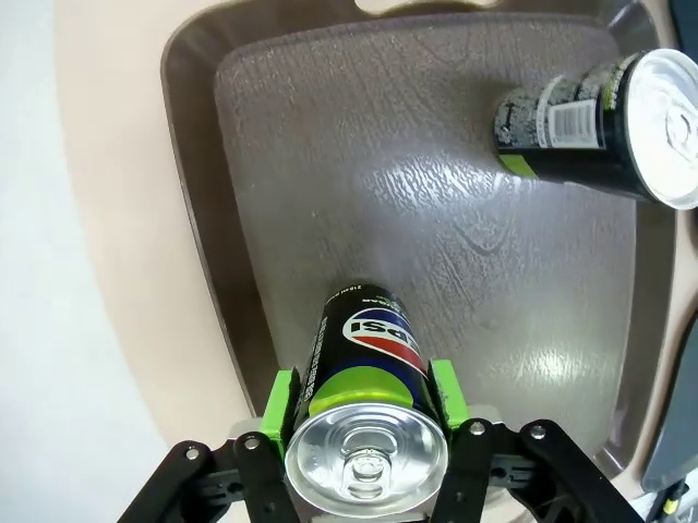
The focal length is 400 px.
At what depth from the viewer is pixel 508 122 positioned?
17.0 centimetres

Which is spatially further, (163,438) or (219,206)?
(163,438)

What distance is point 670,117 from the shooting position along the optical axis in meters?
0.083

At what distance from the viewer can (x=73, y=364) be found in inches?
9.39

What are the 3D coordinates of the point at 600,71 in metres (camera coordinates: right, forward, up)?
(0.082, 0.099, 0.064)

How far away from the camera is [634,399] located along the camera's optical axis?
0.247 metres

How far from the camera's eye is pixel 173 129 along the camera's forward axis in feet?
0.564

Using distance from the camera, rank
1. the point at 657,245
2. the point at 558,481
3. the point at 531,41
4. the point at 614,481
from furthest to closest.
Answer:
1. the point at 614,481
2. the point at 657,245
3. the point at 531,41
4. the point at 558,481

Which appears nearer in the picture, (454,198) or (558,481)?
(558,481)

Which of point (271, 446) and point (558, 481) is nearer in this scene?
point (558, 481)

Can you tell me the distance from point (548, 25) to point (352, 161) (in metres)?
0.144

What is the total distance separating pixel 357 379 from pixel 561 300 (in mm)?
178

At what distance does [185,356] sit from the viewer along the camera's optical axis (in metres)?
0.235

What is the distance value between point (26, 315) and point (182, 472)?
0.241 m

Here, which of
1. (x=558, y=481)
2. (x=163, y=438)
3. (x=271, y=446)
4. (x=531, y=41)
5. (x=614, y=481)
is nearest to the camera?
(x=558, y=481)

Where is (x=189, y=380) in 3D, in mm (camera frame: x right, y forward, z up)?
(-106, 240, -76)

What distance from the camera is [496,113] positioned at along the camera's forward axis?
188 millimetres

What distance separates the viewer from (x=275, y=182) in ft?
0.670

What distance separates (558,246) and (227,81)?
21.3cm

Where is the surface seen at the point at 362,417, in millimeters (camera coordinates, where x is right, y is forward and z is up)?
(4, 102, -41)

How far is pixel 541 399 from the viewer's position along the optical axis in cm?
25.1

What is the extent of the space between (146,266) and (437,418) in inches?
7.40

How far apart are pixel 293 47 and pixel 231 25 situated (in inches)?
1.38
